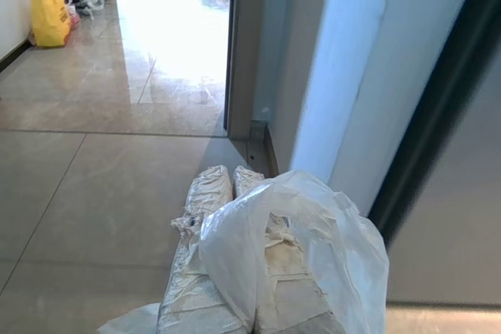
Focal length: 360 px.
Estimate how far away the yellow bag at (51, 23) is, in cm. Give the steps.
Real size ≈ 20.9 cm
Opposite edges: (32, 23), (69, 23)
Size in pixels = 69 - 32 = 37 px
Depth = focal length × real size / size in pixels = 360 × 20.9 / 37 = 203.4 cm
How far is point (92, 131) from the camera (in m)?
1.394
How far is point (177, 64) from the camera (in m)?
1.882
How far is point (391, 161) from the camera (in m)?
0.616
